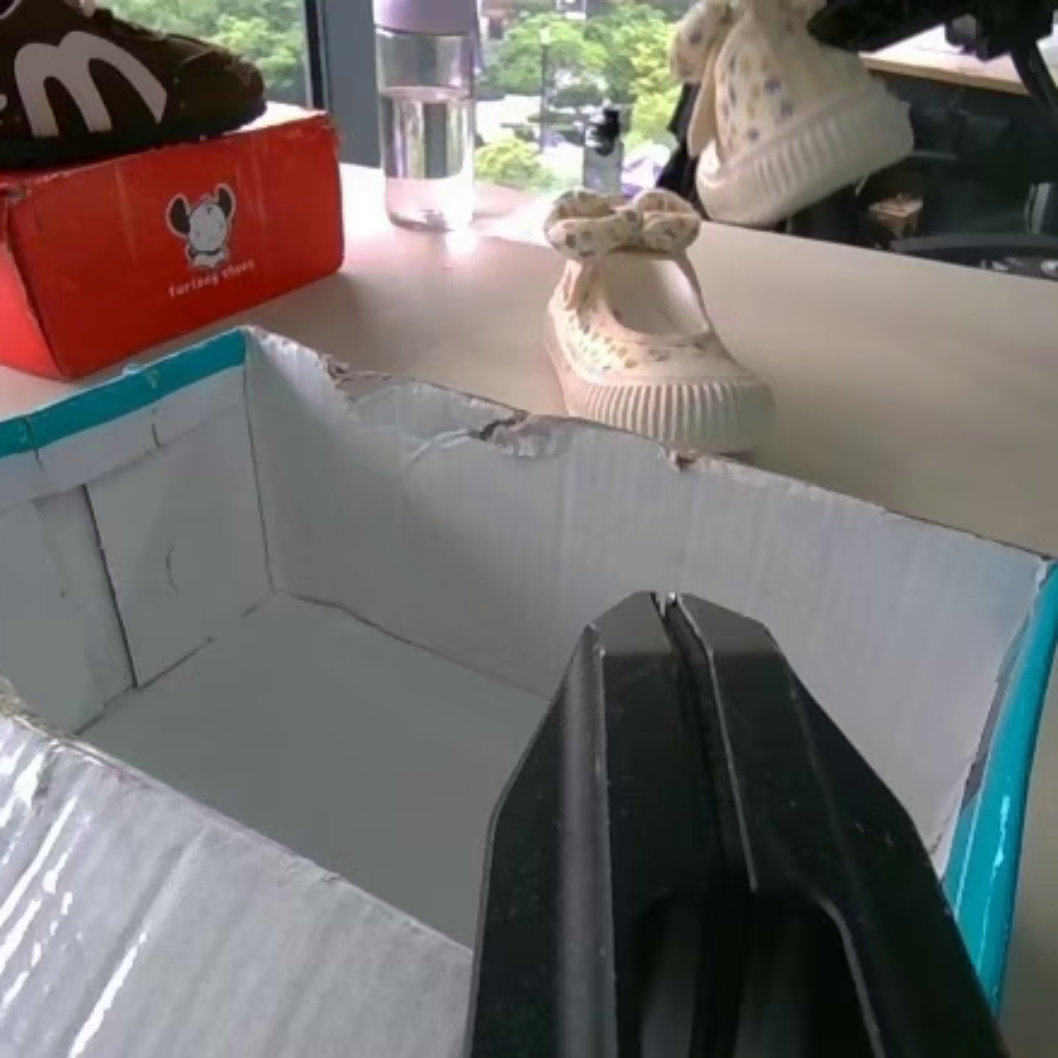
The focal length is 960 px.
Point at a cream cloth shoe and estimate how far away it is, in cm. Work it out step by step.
Location: (791, 121)
Edges: (690, 122), (876, 81)
Size in the image = sqrt((876 - 690)^2 + (122 - 81)^2) = 190 px
True size: about 6.4 cm
Distance = focal length * true size / size in the image = 960 * 6.4 / 190 = 32.3 cm
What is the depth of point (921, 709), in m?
0.20
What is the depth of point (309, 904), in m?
0.10
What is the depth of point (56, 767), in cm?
11.3
